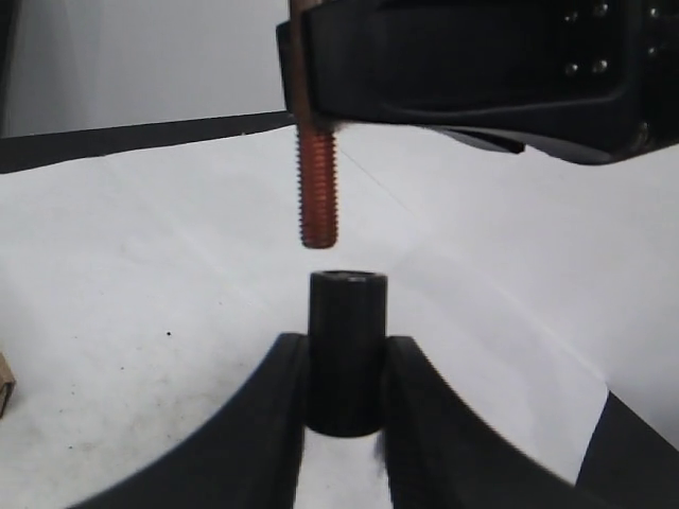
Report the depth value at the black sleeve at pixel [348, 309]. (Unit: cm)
That's 11.1 centimetres.
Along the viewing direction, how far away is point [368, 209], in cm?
About 75.6 centimetres.
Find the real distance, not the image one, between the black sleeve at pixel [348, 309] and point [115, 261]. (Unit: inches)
Looks like 16.4 inches.
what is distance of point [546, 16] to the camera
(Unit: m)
It's roughly 0.119 metres from the lens.
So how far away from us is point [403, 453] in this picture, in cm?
It's 9.0 centimetres away.
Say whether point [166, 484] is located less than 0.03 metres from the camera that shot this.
nope
